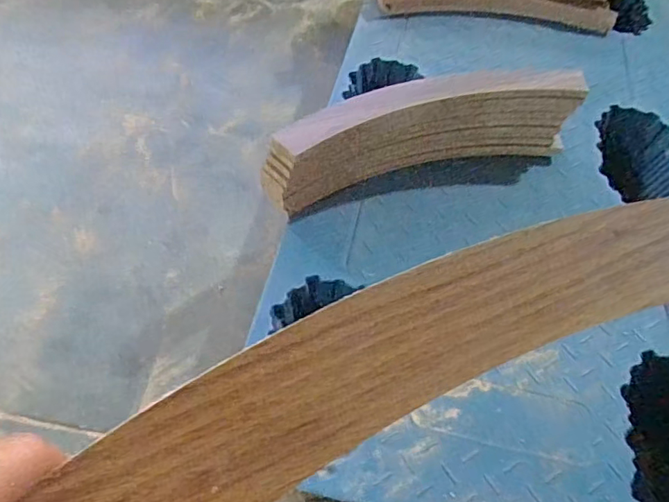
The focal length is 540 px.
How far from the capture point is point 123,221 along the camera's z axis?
0.886m

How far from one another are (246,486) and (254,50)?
109.9 cm

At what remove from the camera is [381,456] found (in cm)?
55.4

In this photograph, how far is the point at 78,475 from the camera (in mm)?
156

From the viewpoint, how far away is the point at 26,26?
1.142 metres

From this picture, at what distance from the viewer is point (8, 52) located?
1.093m

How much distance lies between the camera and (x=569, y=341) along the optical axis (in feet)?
2.127

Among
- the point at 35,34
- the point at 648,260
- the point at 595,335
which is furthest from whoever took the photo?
the point at 35,34

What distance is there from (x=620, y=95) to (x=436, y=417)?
0.713 meters

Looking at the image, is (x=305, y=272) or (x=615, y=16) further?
(x=615, y=16)

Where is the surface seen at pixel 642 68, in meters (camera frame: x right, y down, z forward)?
(0.547, -0.323, 0.965)

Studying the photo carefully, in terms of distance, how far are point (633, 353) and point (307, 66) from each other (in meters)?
0.798

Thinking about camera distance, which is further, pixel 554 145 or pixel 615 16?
pixel 615 16

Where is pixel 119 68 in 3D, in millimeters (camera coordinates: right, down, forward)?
(-431, -365, 1088)

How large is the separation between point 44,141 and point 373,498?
840 millimetres

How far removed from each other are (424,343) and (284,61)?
40.42 inches

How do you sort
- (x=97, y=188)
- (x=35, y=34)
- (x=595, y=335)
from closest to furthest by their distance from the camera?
(x=595, y=335)
(x=97, y=188)
(x=35, y=34)

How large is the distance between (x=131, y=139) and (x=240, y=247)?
31.8 cm

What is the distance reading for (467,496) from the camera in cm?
54.1

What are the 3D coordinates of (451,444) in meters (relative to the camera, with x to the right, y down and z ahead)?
(0.122, 0.202, 0.570)

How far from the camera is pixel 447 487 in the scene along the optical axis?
545mm

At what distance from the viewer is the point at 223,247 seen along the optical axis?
0.862 m

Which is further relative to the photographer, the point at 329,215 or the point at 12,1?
the point at 12,1
